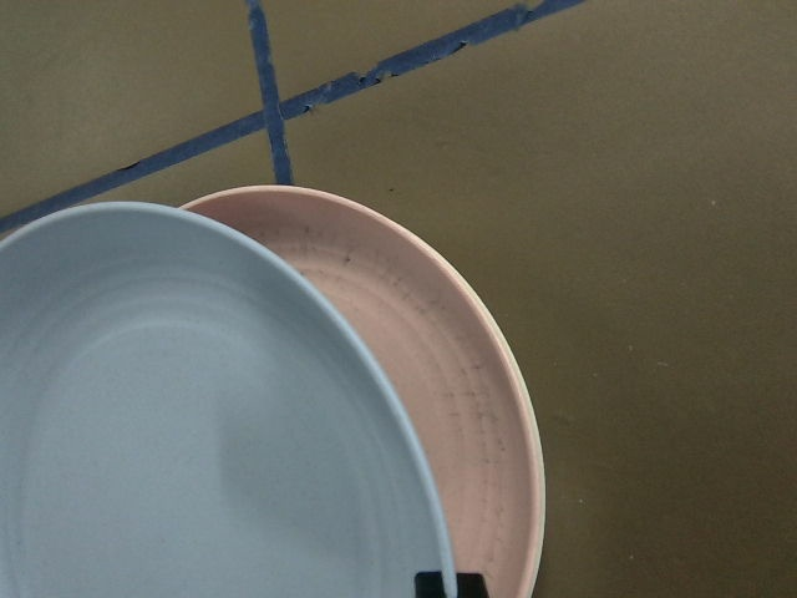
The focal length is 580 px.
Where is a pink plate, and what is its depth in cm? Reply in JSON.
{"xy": [436, 339], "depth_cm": 22.9}
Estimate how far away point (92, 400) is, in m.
0.211
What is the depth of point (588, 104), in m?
0.231
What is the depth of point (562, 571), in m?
0.222
